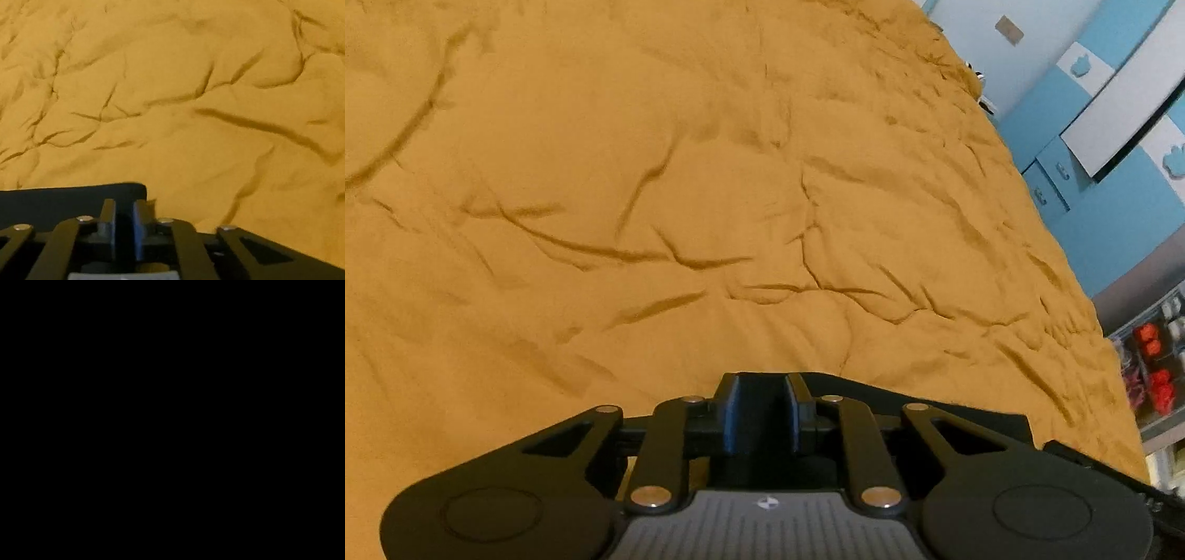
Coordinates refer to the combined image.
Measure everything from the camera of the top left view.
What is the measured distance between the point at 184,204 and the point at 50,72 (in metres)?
0.34

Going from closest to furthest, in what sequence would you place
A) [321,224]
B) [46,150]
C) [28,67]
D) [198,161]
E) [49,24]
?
[321,224]
[198,161]
[46,150]
[28,67]
[49,24]

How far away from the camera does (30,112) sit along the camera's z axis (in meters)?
0.35

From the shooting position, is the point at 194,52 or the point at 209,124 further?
the point at 194,52

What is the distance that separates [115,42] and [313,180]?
32.4cm

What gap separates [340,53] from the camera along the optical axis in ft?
0.73

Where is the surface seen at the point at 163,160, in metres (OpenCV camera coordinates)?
(-0.007, 0.015, 0.216)

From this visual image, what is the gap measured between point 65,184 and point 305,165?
7.58 inches

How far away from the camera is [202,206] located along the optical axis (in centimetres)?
17.2

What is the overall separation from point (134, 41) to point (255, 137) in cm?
23.8

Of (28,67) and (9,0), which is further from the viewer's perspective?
(9,0)

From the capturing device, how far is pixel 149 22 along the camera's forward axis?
38.3 centimetres

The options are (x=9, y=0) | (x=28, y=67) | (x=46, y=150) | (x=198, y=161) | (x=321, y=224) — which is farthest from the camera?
(x=9, y=0)

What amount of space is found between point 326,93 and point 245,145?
7.7cm

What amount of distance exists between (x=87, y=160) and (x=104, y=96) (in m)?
0.09

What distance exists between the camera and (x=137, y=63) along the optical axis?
32.5cm

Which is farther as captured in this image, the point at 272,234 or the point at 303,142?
the point at 303,142

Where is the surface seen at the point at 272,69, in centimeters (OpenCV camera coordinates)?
(8.8, -6.0, 23.6)

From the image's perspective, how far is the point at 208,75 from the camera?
0.27m

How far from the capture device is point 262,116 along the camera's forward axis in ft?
0.67

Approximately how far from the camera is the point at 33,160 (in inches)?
11.11

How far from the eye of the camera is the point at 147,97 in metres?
0.28

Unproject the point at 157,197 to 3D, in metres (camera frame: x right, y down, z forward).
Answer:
(-0.010, 0.038, 0.191)
